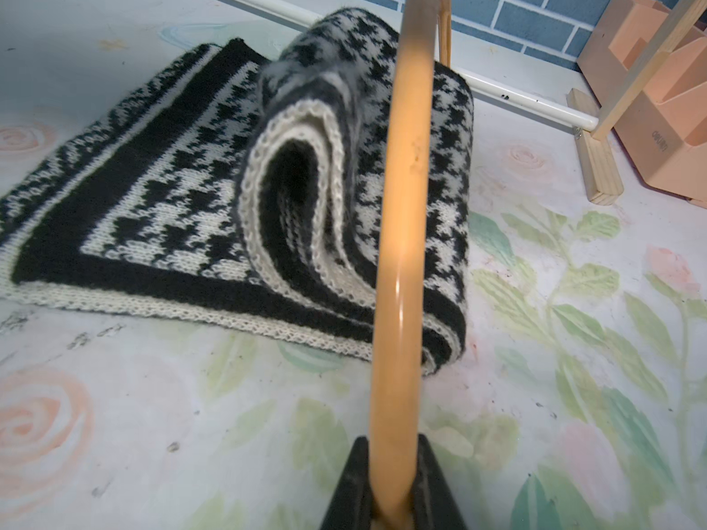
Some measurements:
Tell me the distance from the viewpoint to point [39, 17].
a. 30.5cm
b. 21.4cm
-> a
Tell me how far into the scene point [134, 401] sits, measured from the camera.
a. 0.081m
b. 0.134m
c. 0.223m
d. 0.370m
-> b
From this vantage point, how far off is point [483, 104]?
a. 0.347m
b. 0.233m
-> a
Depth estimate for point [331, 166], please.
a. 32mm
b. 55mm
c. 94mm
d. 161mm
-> c
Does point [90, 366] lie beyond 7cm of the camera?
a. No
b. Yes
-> b
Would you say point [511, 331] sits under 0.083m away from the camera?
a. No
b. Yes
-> a
